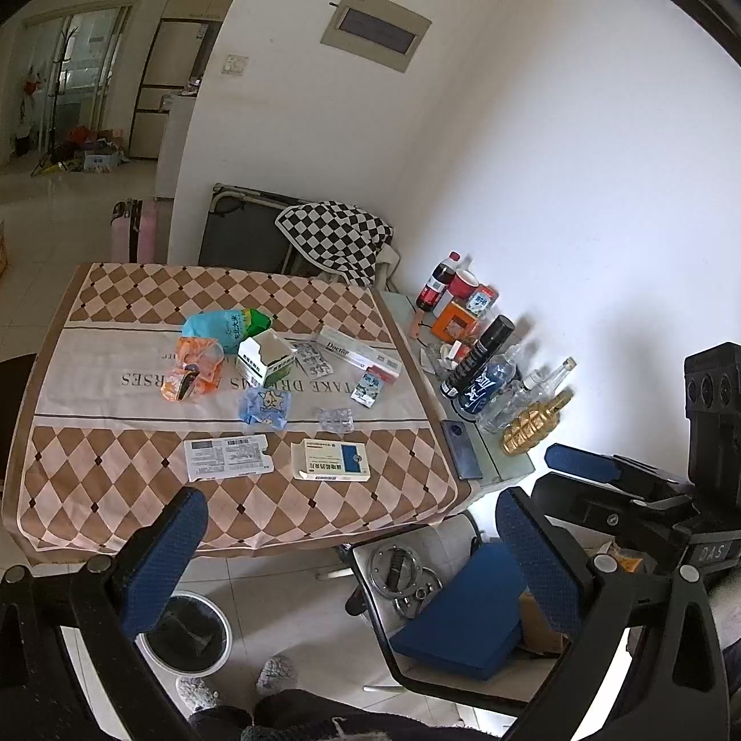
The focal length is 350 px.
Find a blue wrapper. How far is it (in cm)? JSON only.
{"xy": [265, 408], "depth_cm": 61.9}
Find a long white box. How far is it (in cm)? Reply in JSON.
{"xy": [359, 354], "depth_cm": 83.3}
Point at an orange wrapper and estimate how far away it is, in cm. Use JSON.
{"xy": [194, 371], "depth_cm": 57.4}
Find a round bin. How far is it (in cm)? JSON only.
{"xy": [191, 630], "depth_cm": 76.9}
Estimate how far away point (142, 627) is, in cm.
6.2
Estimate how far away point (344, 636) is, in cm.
104.5
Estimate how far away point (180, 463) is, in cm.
51.4
